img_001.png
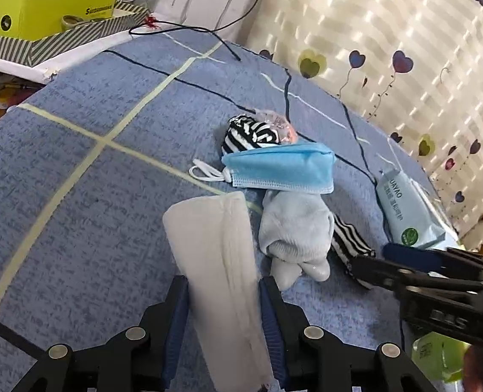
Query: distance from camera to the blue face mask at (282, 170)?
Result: About 186 mm
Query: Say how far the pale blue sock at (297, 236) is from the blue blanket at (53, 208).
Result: About 161 mm
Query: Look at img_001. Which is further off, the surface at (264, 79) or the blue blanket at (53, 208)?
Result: The surface at (264, 79)
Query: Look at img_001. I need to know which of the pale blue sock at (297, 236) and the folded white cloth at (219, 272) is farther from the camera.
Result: The pale blue sock
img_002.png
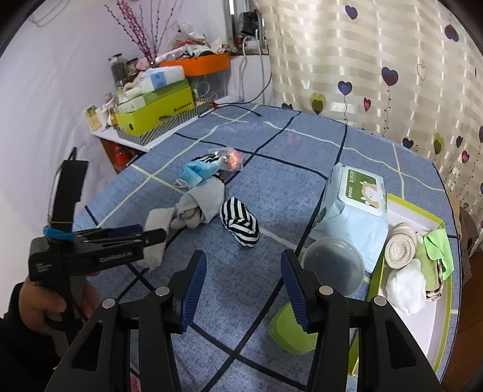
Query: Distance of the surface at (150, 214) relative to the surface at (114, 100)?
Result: About 738 mm
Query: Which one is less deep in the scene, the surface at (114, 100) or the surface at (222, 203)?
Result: The surface at (222, 203)
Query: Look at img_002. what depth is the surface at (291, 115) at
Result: About 548 mm
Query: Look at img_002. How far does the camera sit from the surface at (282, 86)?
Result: About 555 mm
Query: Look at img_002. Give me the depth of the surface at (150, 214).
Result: About 282 mm
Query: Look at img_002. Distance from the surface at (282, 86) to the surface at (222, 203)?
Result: About 493 mm
